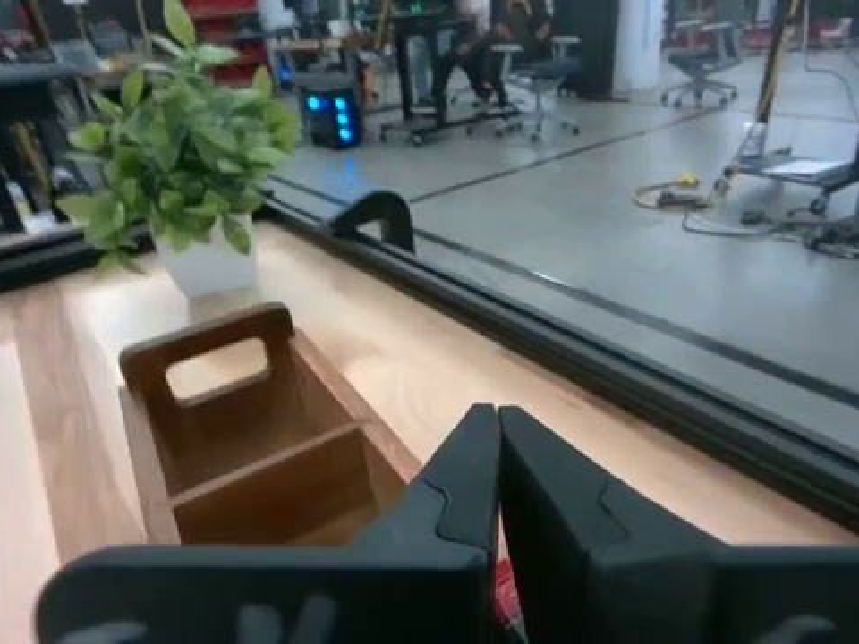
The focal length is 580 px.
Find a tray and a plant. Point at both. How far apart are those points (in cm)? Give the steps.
Tray: at (251, 439), depth ≈ 26.0 cm
Plant: at (179, 161), depth ≈ 36.0 cm
Gap in the image plane ≈ 17.1 cm
Depth gap = 36.0 - 26.0 = 10.0 cm
Total distance = √(gap in the image plane² + depth gap²) = √(17.1² + 10.0²) = 19.8 cm
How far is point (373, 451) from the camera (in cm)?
19.6
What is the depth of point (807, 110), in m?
3.008
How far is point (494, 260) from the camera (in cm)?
261.4
